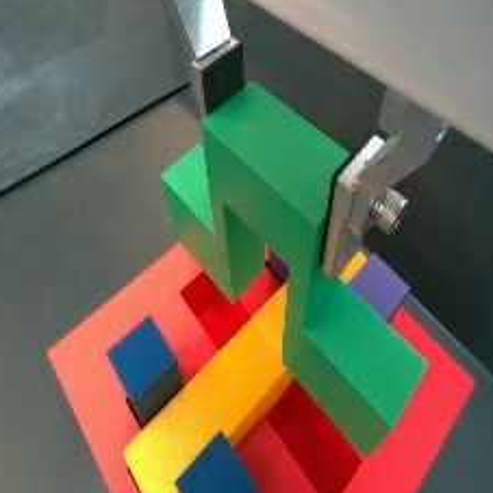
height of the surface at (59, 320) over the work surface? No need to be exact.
approximately 0 inches
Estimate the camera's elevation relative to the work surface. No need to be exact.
approximately 11 inches
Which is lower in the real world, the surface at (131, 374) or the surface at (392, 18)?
the surface at (131, 374)
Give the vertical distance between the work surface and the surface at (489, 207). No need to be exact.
approximately 4 inches
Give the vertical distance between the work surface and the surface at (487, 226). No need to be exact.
approximately 3 inches
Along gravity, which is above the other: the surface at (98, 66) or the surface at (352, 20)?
the surface at (352, 20)
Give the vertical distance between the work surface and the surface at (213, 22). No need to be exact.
approximately 9 inches
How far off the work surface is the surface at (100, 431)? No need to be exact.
approximately 2 inches
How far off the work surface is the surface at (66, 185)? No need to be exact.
approximately 0 inches
